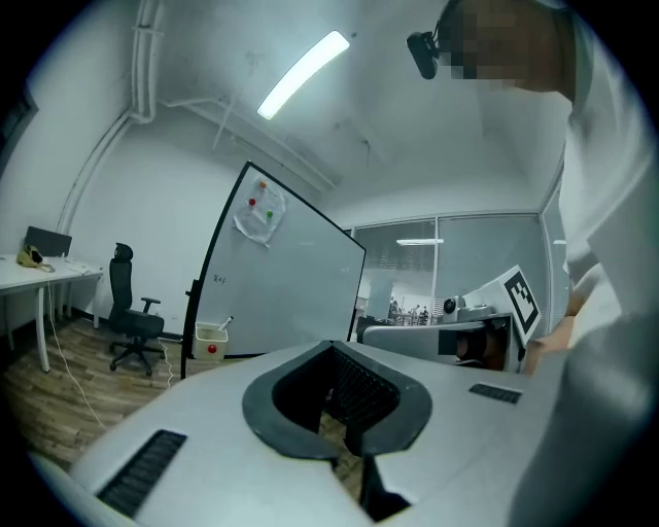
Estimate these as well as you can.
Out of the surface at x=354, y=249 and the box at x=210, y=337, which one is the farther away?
surface at x=354, y=249

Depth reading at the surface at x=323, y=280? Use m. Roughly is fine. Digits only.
1.1

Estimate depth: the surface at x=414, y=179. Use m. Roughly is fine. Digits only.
2.0

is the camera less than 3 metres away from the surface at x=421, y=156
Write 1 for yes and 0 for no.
1

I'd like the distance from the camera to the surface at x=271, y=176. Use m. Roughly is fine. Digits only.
0.7

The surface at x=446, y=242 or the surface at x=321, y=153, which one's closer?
surface at x=446, y=242

